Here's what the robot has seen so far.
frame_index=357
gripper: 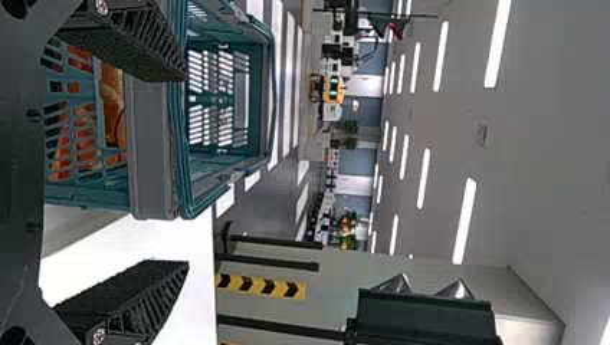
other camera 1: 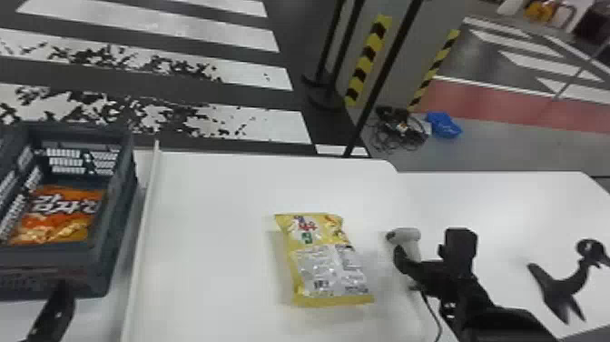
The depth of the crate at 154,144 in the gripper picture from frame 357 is 0.2 metres.
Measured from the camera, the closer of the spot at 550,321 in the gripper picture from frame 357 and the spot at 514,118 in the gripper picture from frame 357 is the spot at 550,321 in the gripper picture from frame 357.
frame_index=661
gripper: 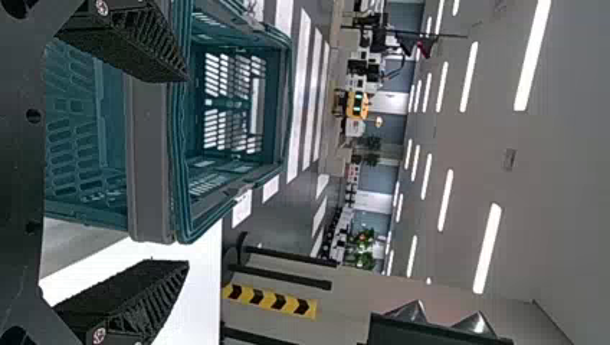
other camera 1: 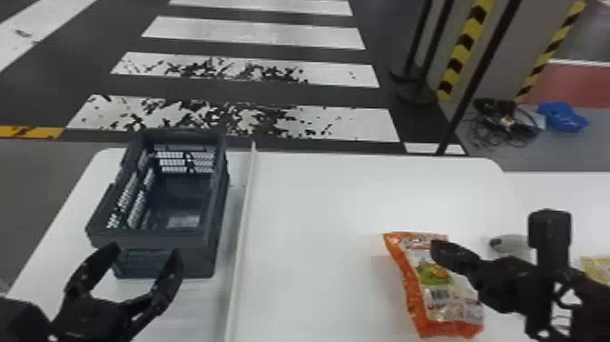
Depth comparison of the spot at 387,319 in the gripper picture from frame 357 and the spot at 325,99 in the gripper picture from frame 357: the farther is the spot at 325,99 in the gripper picture from frame 357.
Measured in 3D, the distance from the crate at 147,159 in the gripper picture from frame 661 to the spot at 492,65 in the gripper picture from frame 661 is 5.6 metres.
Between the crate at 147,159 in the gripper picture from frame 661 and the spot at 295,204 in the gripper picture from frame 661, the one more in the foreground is the crate at 147,159 in the gripper picture from frame 661.
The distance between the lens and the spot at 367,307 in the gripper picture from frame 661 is 2.5 metres.
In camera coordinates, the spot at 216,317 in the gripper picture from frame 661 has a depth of 0.7 metres.
